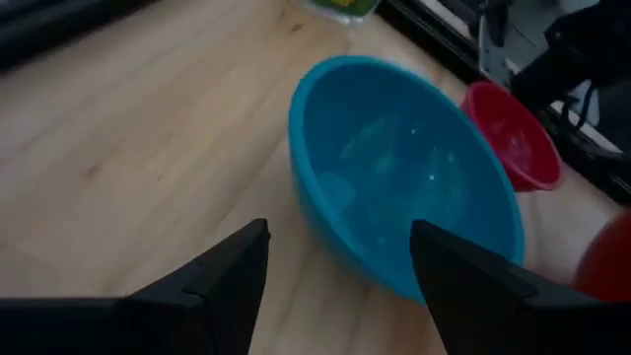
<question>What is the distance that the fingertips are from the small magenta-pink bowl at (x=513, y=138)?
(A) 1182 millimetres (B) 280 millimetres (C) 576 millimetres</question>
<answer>(B) 280 millimetres</answer>
